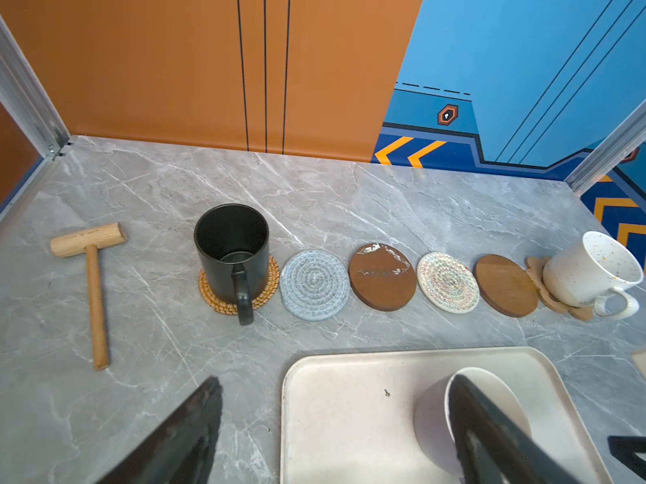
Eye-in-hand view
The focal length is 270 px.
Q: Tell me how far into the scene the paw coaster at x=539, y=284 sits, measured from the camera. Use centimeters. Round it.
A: 46 cm
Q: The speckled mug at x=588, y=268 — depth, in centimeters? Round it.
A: 39 cm
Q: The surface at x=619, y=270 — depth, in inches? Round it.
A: 16 in
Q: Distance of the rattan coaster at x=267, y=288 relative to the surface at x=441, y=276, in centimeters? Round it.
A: 28 cm
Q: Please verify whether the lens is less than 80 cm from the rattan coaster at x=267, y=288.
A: Yes
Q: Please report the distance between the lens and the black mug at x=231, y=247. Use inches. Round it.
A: 15 in
